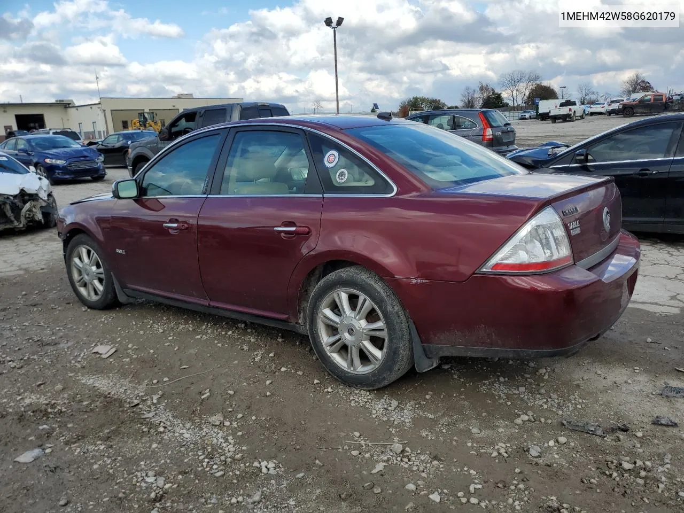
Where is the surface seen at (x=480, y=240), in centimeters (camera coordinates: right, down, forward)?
(68, -8, 279)

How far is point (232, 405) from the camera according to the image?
131 inches

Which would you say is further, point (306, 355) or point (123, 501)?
point (306, 355)

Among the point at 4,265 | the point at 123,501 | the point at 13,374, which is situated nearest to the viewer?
the point at 123,501

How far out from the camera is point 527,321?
2750mm

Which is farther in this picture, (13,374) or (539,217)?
(13,374)

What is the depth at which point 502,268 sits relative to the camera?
274cm

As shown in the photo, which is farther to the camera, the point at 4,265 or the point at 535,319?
the point at 4,265

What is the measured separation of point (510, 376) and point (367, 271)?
1143 mm

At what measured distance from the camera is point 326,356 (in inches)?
137

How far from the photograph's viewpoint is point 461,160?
3697mm

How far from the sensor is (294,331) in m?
3.87

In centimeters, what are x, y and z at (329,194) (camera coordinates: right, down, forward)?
(-7, -37, 341)

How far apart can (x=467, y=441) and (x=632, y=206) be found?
4.78 m

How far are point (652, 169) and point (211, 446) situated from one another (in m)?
5.73

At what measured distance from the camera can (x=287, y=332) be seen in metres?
4.42

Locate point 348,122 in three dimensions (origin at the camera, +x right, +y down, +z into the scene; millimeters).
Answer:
(45, -893, 3805)

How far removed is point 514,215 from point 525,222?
0.21 ft

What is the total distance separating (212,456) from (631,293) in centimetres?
253

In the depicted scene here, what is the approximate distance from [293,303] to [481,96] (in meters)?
80.4

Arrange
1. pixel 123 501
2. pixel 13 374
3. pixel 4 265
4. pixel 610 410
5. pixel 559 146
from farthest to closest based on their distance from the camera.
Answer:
pixel 559 146 → pixel 4 265 → pixel 13 374 → pixel 610 410 → pixel 123 501

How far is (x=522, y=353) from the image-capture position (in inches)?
112

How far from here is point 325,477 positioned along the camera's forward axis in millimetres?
2623
